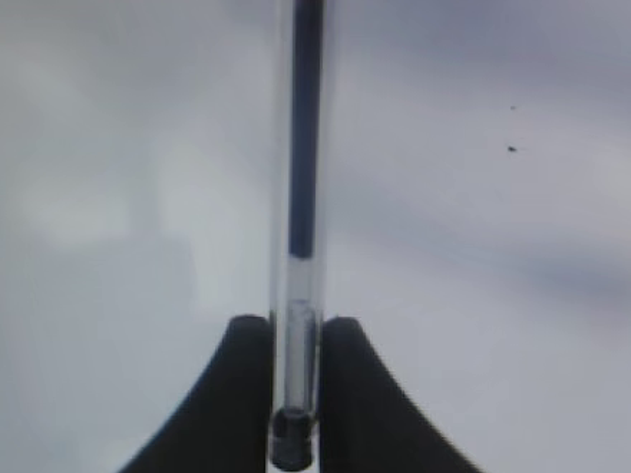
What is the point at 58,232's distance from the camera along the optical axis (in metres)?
0.213

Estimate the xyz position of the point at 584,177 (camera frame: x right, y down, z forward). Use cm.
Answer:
(7.7, -1.7, 20.8)

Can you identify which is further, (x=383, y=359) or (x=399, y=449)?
(x=383, y=359)

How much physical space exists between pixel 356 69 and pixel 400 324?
0.077 meters

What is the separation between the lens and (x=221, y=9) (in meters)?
0.202

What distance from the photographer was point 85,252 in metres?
0.214

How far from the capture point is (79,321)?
218 mm

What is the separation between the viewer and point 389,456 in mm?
80

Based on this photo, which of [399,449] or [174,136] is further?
[174,136]

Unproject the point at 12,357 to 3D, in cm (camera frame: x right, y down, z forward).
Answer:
(-9.4, 3.8, 22.0)

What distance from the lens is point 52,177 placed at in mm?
211

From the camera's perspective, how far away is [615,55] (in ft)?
0.662

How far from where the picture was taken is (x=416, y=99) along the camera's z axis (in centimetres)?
20.5

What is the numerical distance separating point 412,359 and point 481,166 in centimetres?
6.1

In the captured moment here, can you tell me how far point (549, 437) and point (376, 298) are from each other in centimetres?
6.6

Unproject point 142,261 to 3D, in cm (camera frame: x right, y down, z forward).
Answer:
(-5.3, 0.8, 21.4)

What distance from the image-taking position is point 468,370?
8.57 inches

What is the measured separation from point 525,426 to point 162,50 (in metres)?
0.155

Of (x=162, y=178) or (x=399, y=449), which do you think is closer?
(x=399, y=449)

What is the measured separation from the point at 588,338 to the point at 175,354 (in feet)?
0.404

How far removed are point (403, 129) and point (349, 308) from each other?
0.056m
